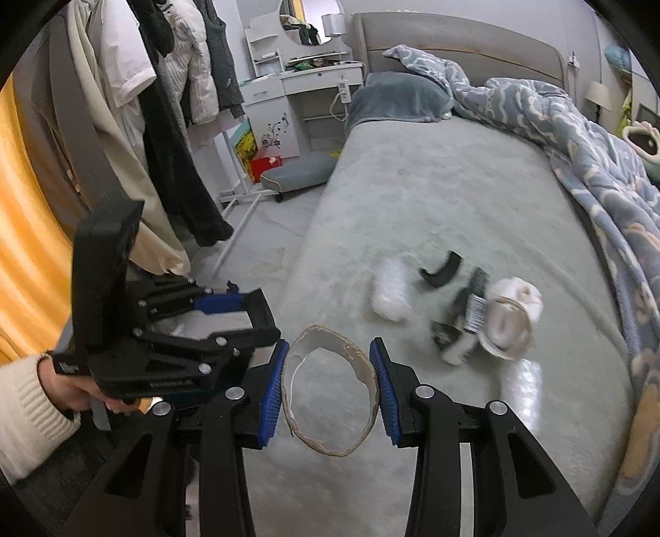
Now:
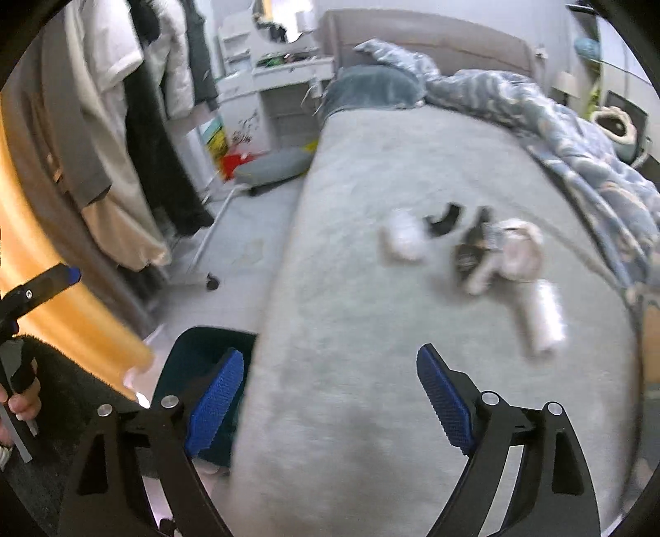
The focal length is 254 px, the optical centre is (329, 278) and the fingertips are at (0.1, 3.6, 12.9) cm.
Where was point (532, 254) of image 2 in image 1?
[522, 327]
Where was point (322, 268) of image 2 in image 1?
[307, 318]
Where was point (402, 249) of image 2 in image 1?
[384, 309]
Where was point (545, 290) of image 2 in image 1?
[526, 372]
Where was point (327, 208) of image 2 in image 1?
[327, 245]
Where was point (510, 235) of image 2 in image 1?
[499, 305]
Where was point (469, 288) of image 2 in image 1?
[447, 359]
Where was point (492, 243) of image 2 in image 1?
[470, 321]
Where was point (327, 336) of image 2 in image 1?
[298, 390]
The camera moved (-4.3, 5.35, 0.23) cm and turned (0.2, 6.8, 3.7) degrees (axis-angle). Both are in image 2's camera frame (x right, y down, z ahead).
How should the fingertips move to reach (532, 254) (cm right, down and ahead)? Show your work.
Same point in image 1: (522, 327)
Lens distortion: too large to triangulate
Depth ≈ 17.3 cm
Right of the camera ≈ 18.2 cm
Down from the camera ≈ -2.2 cm
From the fingertips = (right, down, depth) − fingertips = (18.2, -2.2, 17.3) − (0.1, 3.6, 12.9) = (18.1, -5.8, 4.4) cm
Between the fingers? no
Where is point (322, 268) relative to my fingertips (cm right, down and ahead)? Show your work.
Same point in image 1: (307, 318)
Lens distortion: small
With the camera's turn undone = (307, 318) rotated by (-0.2, -6.8, -3.7) degrees = (279, 322)
Parallax in y = 322 − 268 = 54 px
Pixels from centre = 322 − 278 = 44 px
Depth = (focal length × move down − pixels from centre × move ahead) / parallax = (254 × 5.35 − 44 × 0.23) / 54 = (1358.9 − 10.12) / 54 = 1348.78 / 54 = 25.0 cm
Right of the camera = (x − centre x) × depth / focal length = (322 − 329) × 25.0 / 254 = -0.7 cm
Down from the camera = (y − centre y) × depth / focal length = (268 − 278) × 25.0 / 254 = -1.0 cm
From the fingertips = (right, down, depth) − fingertips = (-0.7, -1.0, 25.0) − (0.1, 3.6, 12.9) = (-0.8, -4.6, 12.1) cm
Between the fingers? no
